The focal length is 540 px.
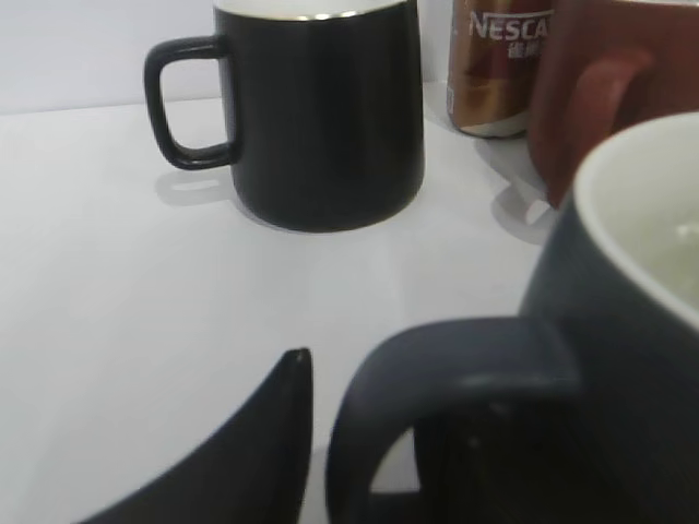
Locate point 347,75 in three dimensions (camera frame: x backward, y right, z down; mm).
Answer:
(-191, -1, -60)

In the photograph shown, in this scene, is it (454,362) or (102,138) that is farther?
(102,138)

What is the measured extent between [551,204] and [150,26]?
0.27 meters

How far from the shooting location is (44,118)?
34.8cm

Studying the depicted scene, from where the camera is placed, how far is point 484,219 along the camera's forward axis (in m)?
0.22

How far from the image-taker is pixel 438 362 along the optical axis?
82 mm

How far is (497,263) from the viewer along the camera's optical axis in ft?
0.65

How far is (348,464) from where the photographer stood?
92 mm

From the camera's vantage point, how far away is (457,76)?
291mm

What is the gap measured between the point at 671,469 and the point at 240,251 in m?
0.17

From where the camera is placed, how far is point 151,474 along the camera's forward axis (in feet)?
0.44

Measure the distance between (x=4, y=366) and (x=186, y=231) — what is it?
8.2cm

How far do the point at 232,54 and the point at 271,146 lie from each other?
0.117 ft

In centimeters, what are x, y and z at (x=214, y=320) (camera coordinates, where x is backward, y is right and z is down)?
(-18.0, -4.5, 2.6)

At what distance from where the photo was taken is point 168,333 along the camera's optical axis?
0.18 meters

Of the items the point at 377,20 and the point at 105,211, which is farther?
the point at 105,211

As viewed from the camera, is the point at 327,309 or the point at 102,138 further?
the point at 102,138
